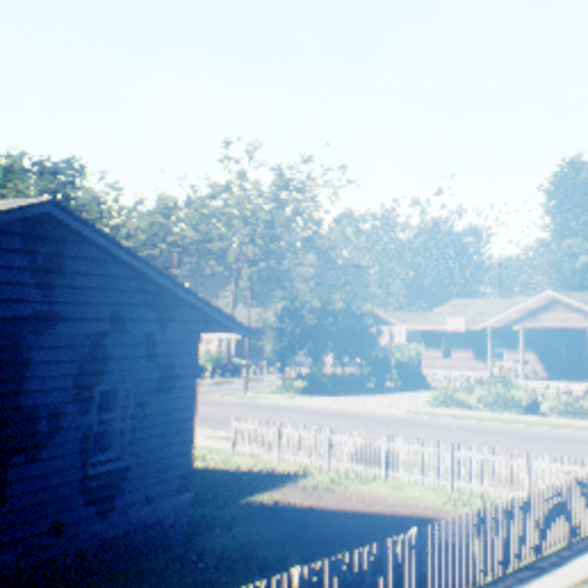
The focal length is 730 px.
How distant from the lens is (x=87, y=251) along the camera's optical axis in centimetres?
1481

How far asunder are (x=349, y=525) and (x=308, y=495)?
3391 mm

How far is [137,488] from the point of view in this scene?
16.3 meters

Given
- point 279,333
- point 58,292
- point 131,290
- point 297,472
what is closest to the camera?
point 58,292

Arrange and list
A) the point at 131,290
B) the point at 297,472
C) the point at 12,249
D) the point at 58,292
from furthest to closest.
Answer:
the point at 297,472 > the point at 131,290 > the point at 58,292 > the point at 12,249

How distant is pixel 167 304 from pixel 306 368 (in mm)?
64790

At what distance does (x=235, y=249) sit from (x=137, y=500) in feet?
180

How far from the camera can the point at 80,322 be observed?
48.5ft

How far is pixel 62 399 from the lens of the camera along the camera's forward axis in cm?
1452

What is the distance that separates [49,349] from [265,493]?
9810 millimetres

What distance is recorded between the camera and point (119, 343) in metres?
15.7

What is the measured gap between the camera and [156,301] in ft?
54.2

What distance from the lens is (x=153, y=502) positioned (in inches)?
659

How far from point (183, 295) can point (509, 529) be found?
8.11 metres

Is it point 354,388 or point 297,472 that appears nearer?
point 297,472

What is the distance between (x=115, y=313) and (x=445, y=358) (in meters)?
45.1

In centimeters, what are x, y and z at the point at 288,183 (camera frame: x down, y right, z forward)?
(-1013, -16, 6583)

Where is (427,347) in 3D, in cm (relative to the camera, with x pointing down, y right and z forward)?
(407, 1100, 5905)

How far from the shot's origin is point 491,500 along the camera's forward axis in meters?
19.8

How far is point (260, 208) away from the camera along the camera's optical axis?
69.1 m

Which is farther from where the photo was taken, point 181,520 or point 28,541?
point 181,520

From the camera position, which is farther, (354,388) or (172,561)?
(354,388)

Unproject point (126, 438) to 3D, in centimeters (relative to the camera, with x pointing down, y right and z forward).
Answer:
(266, -306, 1601)
